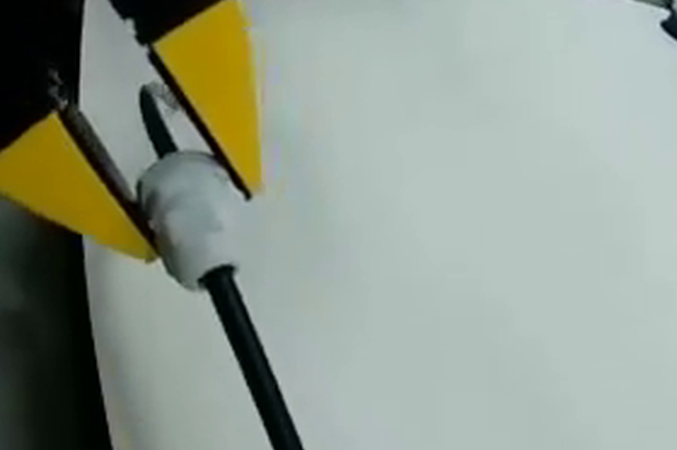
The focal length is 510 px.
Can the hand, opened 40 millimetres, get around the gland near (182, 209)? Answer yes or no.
yes
